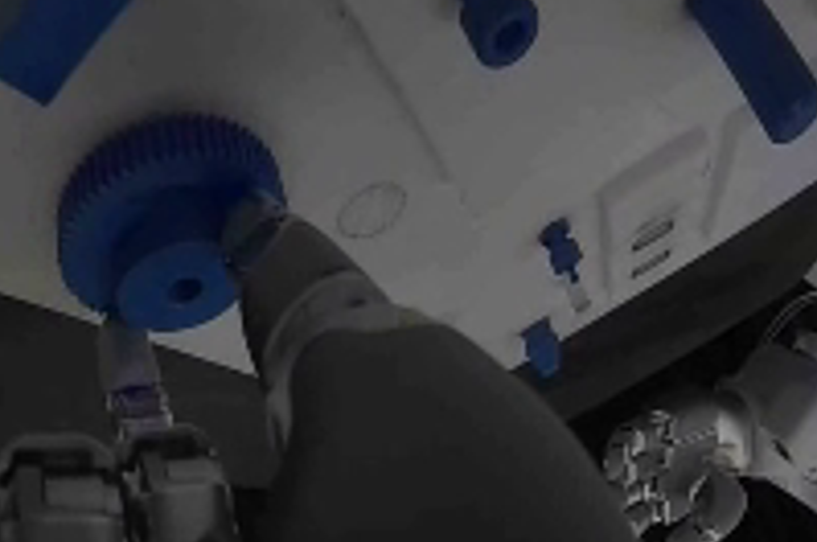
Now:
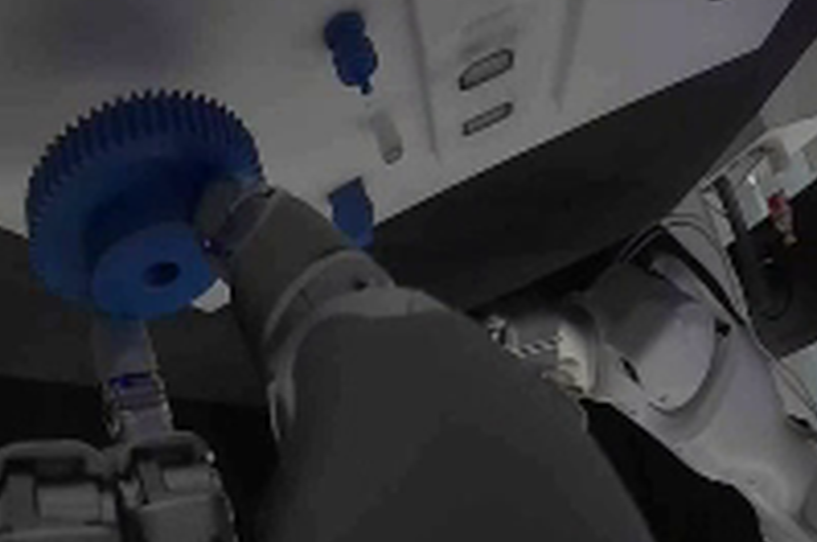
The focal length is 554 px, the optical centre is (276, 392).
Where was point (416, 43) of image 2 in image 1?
[604, 231]
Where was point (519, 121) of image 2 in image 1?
[674, 257]
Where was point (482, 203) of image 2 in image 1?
[640, 313]
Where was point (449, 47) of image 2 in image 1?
[629, 231]
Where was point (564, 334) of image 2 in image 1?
[722, 421]
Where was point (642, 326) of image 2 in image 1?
[790, 408]
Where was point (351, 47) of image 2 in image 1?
[560, 246]
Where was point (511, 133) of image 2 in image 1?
[667, 265]
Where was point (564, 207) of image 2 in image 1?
[708, 299]
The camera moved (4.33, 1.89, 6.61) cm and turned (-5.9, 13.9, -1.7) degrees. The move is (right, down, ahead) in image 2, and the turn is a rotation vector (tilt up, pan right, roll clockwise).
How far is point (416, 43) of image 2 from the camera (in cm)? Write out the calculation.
Same point in image 1: (604, 231)
Lens distortion: too large to triangulate
Depth ≈ 17.3 cm
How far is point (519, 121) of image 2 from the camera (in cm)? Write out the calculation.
Same point in image 1: (674, 257)
Lens distortion: too large to triangulate
Depth ≈ 23.9 cm
